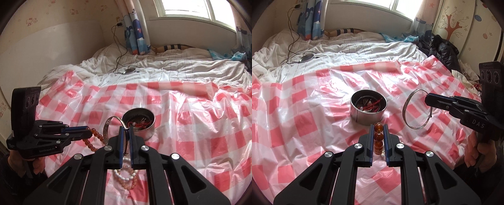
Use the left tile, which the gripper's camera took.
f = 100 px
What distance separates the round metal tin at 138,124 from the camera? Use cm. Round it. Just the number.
29
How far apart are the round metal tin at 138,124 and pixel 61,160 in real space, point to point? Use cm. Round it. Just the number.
30
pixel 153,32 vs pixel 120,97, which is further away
pixel 153,32
